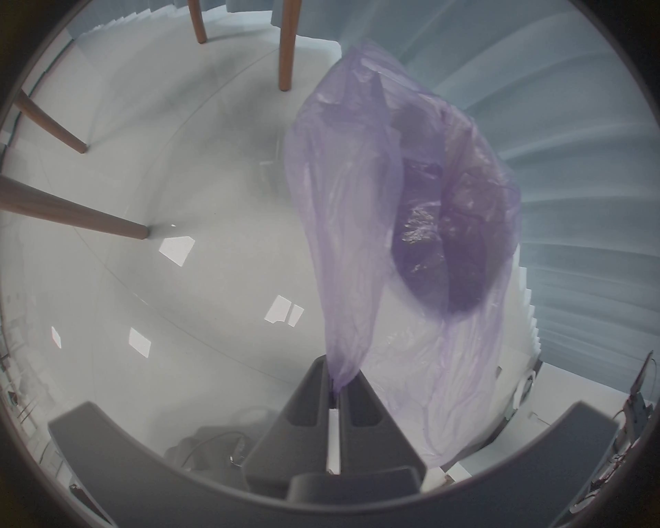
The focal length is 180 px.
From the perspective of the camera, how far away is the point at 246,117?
0.863 feet

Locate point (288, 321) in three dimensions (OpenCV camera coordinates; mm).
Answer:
(-83, 111, 335)

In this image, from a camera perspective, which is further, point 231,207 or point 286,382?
point 286,382

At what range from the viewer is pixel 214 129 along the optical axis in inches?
9.89

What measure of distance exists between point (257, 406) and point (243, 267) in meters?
0.332

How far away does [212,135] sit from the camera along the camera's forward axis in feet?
0.828

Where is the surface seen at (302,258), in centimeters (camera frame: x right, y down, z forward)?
(-5.3, -1.2, 33.1)

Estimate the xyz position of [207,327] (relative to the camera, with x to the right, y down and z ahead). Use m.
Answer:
(-0.242, 0.123, 0.294)

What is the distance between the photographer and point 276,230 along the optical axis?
0.311 m

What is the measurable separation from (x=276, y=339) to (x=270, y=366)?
0.067 m

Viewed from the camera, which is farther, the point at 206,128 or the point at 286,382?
the point at 286,382

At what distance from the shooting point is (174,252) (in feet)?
0.870

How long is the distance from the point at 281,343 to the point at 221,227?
0.250 m

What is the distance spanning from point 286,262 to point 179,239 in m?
0.211

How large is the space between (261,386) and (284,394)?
0.056 meters

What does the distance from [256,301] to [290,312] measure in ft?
0.227

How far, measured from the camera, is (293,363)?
1.132ft

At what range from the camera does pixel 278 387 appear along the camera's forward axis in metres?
0.340

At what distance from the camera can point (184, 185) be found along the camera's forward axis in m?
0.254

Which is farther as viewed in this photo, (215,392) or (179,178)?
(215,392)

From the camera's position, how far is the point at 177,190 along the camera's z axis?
0.825 ft
